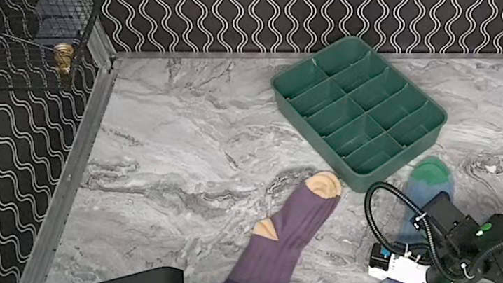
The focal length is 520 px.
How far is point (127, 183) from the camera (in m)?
1.021
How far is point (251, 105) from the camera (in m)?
1.140
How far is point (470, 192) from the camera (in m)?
1.006
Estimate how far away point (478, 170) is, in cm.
103.9
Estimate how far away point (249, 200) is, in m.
0.991
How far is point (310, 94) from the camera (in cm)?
108.3
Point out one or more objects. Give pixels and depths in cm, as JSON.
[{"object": "green compartment tray", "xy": [354, 106], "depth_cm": 105.4}, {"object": "black wire basket", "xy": [28, 10], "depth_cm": 95.7}, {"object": "brass padlock", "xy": [64, 52], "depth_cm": 83.2}]
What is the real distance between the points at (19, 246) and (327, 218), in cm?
55.4
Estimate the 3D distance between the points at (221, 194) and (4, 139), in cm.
38.1
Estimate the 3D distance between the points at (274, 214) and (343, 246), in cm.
14.0
